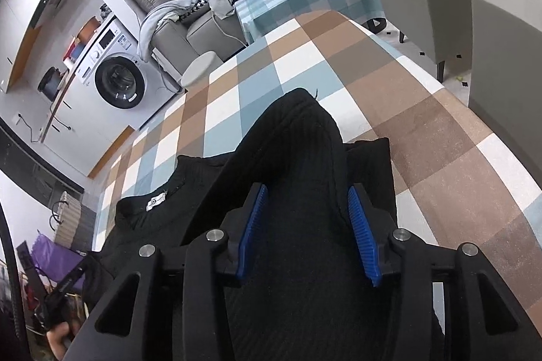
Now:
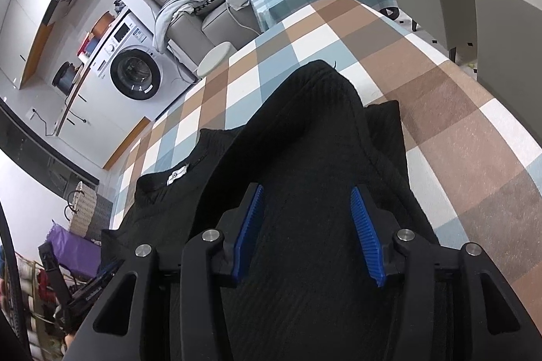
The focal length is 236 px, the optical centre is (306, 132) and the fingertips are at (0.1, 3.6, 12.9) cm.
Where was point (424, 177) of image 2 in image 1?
[415, 224]
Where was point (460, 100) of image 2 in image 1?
[456, 136]
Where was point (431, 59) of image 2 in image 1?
[425, 86]
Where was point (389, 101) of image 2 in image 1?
[378, 139]
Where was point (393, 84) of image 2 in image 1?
[384, 115]
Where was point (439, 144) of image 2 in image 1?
[432, 188]
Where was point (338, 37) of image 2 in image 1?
[323, 57]
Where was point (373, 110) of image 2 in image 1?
[361, 149]
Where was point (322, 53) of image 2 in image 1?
[305, 76]
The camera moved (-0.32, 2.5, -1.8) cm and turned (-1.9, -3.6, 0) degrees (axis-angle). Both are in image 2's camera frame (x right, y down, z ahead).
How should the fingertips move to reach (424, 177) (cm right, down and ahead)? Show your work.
Same point in image 1: (415, 224)
Lens distortion: too large to triangulate
Depth by eye ≈ 15.3 cm
Right of the camera ≈ 8.5 cm
Down from the camera ≈ 3.3 cm
From the fingertips = (right, down, depth) - fingertips = (8.5, 3.3, 15.3) - (0.1, 3.6, 12.9) = (8.4, -0.3, 2.4) cm
Is that point where the fingertips would close? no
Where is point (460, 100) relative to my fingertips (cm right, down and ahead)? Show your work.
Same point in image 1: (456, 136)
Lens distortion: too large to triangulate
Depth by eye ≈ 16.8 cm
Right of the camera ≈ 13.0 cm
Down from the camera ≈ -2.7 cm
From the fingertips = (right, down, depth) - fingertips = (13.0, -2.7, 16.8) - (0.1, 3.6, 12.9) = (12.9, -6.3, 3.9) cm
Is that point where the fingertips would close? no
